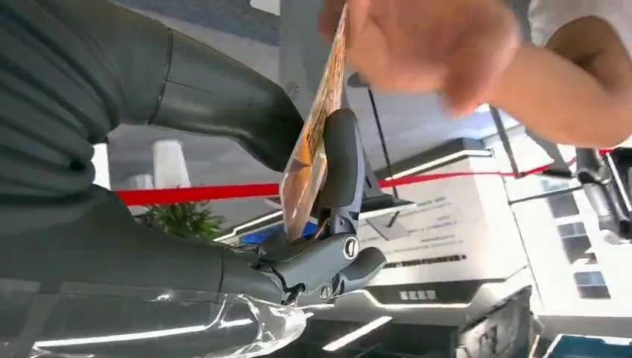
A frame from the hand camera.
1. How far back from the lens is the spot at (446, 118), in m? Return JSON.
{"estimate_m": 4.080}
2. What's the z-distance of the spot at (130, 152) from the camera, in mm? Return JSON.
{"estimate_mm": 2787}
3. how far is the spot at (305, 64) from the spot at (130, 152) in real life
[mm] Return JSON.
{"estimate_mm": 2243}
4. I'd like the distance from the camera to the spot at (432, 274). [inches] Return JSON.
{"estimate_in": 226.4}
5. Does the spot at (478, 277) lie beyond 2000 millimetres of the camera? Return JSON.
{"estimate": true}
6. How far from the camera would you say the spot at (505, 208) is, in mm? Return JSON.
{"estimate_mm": 5643}
